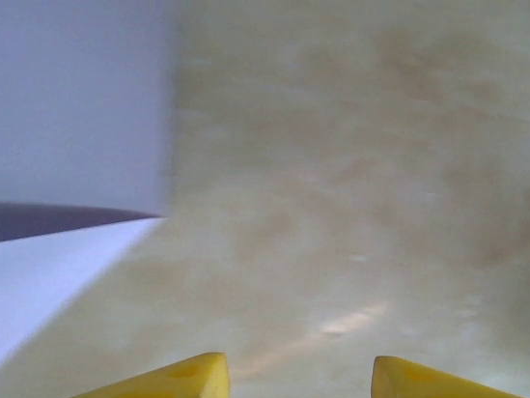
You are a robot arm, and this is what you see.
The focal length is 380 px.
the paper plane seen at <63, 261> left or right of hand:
Left.
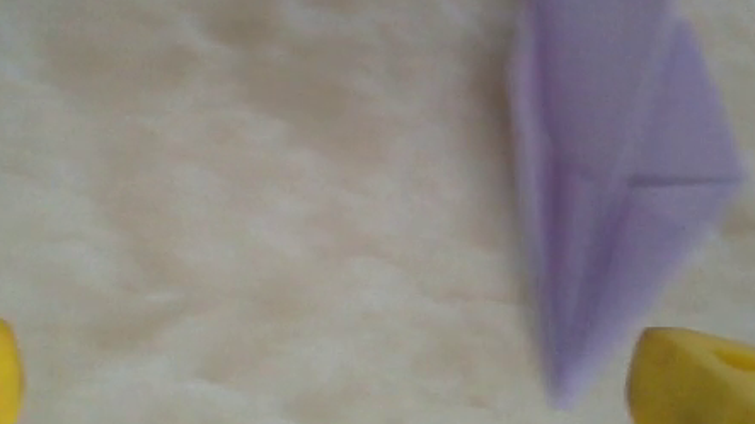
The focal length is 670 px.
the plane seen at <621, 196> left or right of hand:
Right.
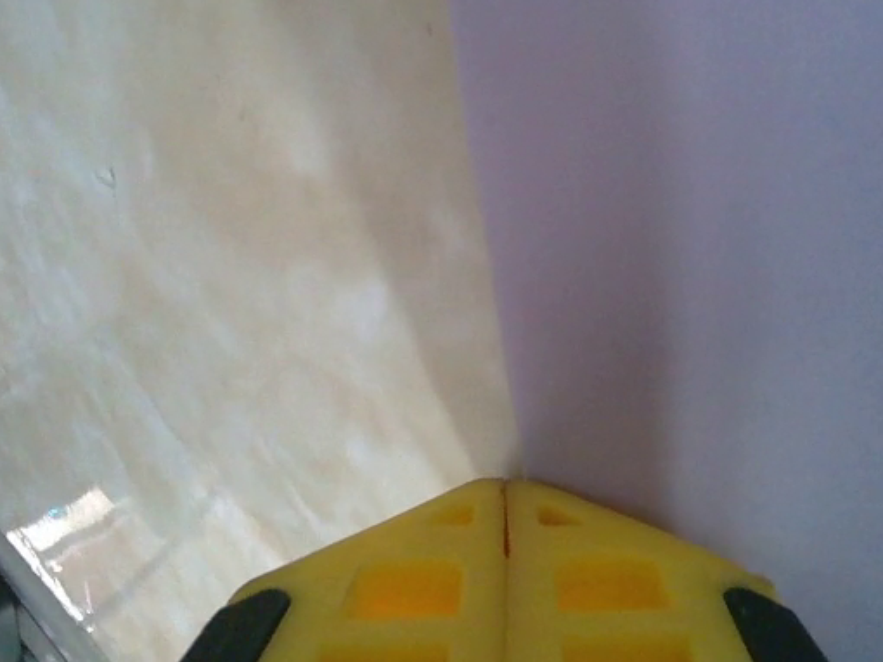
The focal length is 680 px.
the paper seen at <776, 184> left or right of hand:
Right.
